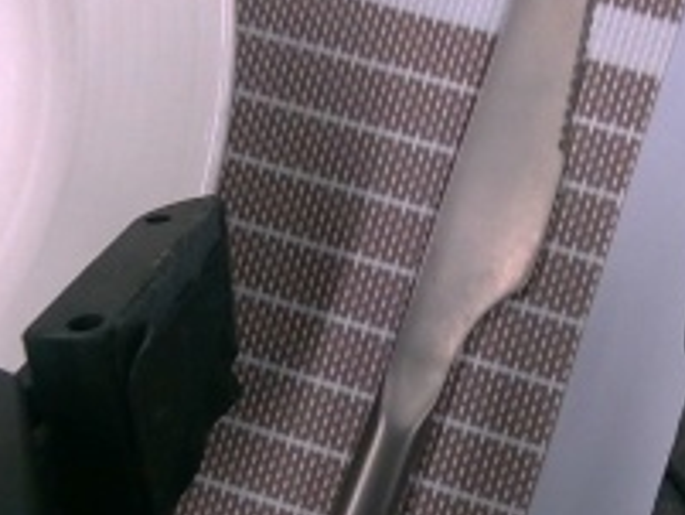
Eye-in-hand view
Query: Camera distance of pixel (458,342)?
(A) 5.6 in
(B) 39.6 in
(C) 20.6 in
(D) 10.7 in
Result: (A)
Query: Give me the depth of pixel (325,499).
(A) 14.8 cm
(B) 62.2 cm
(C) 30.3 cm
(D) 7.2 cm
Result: (A)
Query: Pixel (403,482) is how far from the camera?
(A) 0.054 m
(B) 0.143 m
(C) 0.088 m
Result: (B)
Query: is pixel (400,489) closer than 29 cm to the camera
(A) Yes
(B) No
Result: (A)
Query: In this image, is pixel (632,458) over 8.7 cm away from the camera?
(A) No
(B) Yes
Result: (B)
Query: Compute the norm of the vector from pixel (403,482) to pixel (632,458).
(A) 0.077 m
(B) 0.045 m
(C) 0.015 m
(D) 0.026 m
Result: (B)
